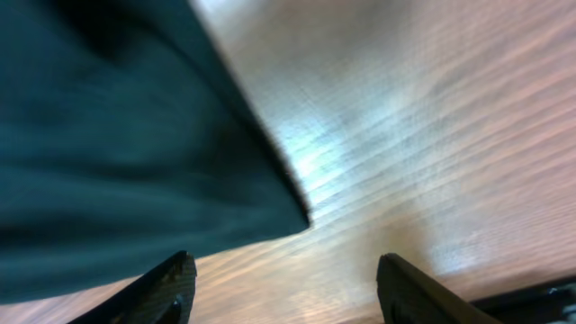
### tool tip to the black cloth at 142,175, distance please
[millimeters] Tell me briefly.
The Euclidean distance from the gripper fingertips to the black cloth at 142,175 is 107 millimeters.

